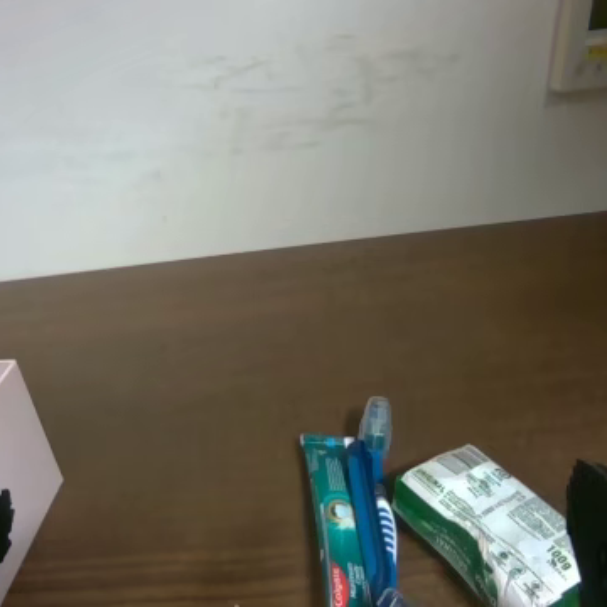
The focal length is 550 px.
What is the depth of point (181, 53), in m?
0.527
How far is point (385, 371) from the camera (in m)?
0.408
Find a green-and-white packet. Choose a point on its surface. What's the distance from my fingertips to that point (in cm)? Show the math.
Where the fingertips would meet: pixel (262, 502), depth ≈ 9.5 cm
Green-and-white packet: pixel (494, 530), depth ≈ 24.4 cm
Forward = object depth - fingertip depth = 24.4 - 9.5 = 14.9 cm
Right of the fingertips ≈ 10.4 cm
Down from the fingertips ≈ 6.8 cm
Total distance = √(forward² + right² + down²) = √(14.9² + 10.4² + 6.8²) = 19.4 cm
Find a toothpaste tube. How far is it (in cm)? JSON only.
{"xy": [326, 447], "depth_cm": 32.8}
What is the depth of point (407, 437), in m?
0.345
